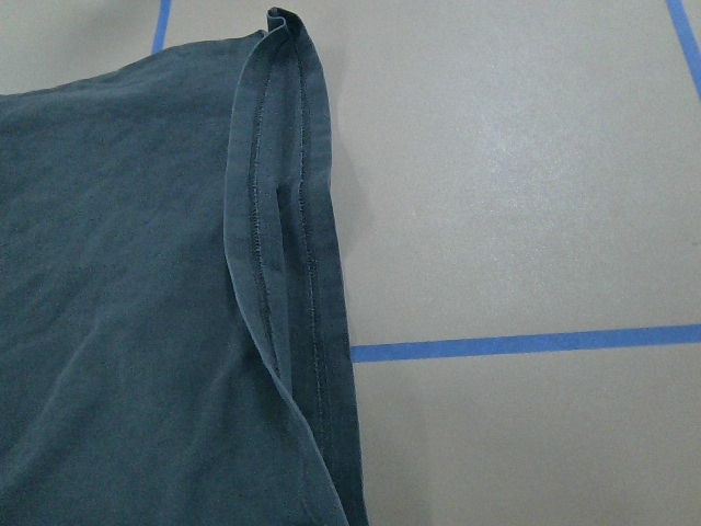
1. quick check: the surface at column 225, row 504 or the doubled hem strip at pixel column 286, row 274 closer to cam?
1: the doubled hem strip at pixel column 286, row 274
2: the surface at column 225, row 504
2
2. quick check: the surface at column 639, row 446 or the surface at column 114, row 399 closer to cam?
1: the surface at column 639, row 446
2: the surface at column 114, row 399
1
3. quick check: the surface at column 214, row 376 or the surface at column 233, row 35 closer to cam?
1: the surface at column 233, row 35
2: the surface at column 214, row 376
2
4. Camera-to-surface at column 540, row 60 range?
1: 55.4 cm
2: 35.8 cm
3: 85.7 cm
2
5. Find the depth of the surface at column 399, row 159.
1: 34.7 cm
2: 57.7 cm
1
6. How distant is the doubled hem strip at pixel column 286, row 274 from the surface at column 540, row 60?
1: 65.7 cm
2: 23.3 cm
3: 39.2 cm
2
